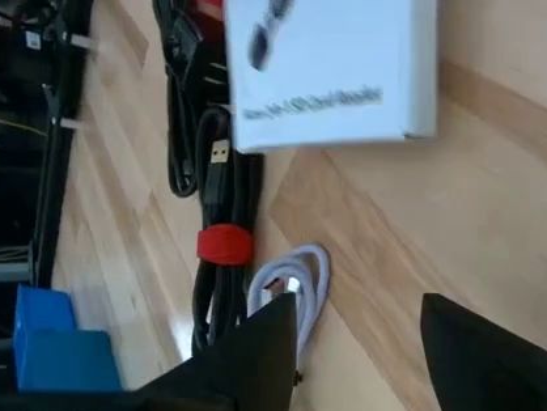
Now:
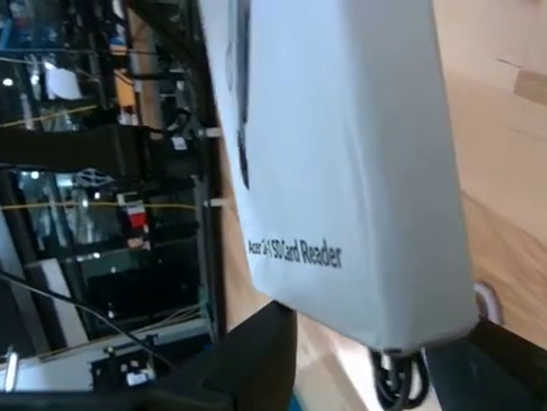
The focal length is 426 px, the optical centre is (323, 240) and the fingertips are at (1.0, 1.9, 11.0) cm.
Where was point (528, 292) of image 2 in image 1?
[359, 260]
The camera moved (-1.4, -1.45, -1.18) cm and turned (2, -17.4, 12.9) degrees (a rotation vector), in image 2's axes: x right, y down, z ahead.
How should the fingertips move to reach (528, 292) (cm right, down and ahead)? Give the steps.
Match in image 1: (359, 260)
Lens distortion: small
Without the rotation = (359, 260) rotated by (-2, 17.4, -12.9) degrees = (502, 252)
Shift in y = 252 - 292 = -40 px
Pixels from centre = 252 - 240 = 12 px
Depth = (focal length * move down - pixels from centre * move ahead) / shift = (426 * (-1.45) - 12 * (-1.18)) / (-40) = (-617.7 - (-14.16)) / (-40) = -603.54 / (-40) = 15.1 cm
Right of the camera = (x - centre x) * depth / focal length = (528 - 323) * 15.1 / 426 = 7.3 cm
Down from the camera = (y - centre y) * depth / focal length = (292 - 240) * 15.1 / 426 = 1.8 cm
Offset = (right, down, depth) - fingertips = (7.3, 1.8, 15.1) - (1.0, 1.9, 11.0) = (6.3, -0.1, 4.1) cm
If I closed now, would that point be between the fingertips? no
